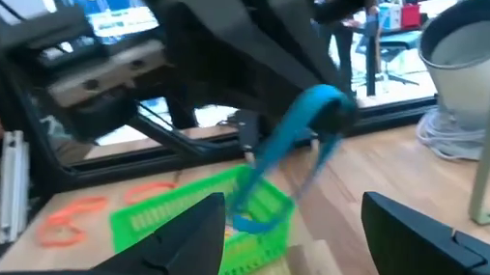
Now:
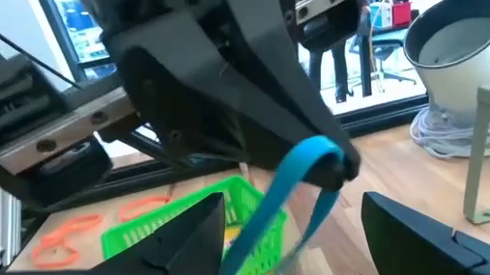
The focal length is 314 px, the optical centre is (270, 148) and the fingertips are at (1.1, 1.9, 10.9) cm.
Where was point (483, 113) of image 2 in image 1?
out of view
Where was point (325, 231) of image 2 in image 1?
[330, 223]
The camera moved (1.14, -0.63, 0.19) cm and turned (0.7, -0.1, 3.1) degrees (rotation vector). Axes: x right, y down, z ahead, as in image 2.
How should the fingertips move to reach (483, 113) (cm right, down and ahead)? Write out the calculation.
Same point in image 1: out of view, so can't triangulate
Depth by eye ≈ 26.0 cm
Right of the camera ≈ 17.9 cm
Down from the camera ≈ -2.9 cm
Offset = (right, down, depth) − fingertips = (17.9, -2.9, 26.0) − (1.1, 1.9, 10.9) = (16.8, -4.8, 15.1) cm
Would the fingertips close on that exact spot? no
